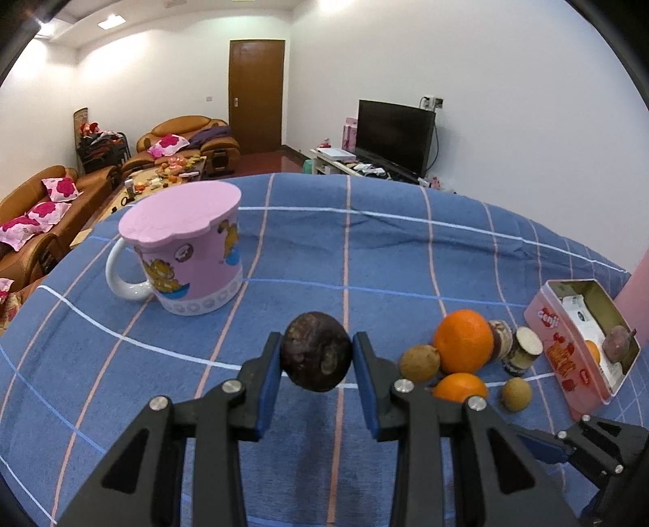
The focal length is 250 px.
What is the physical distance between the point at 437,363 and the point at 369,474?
0.267 ft

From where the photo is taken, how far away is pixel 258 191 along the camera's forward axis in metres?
0.268

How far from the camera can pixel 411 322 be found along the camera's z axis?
190 millimetres

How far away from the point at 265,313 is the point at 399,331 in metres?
0.106

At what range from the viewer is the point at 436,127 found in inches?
49.51

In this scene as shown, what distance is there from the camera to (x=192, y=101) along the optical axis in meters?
2.738

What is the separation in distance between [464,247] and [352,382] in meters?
0.197

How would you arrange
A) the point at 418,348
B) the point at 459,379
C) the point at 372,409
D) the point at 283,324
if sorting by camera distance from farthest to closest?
the point at 283,324 → the point at 418,348 → the point at 459,379 → the point at 372,409

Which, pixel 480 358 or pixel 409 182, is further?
pixel 409 182

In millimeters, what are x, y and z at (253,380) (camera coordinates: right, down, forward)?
(-23, 38, 83)

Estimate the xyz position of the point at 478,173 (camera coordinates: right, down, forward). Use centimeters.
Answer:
(91.2, -58.5, 109.6)

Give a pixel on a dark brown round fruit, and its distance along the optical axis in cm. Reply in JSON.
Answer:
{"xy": [315, 357], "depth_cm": 10.2}

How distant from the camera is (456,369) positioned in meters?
0.137

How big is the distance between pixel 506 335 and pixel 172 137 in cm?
358.4

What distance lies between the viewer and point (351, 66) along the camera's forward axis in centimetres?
176.7

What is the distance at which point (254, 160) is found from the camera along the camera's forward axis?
3.457 m

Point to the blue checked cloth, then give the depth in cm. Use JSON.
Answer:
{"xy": [345, 251], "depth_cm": 24.7}

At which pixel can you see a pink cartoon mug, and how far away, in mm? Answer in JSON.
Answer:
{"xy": [187, 256], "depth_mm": 148}

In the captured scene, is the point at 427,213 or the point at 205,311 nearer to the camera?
the point at 205,311

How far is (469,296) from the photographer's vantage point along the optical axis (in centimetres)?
21.7
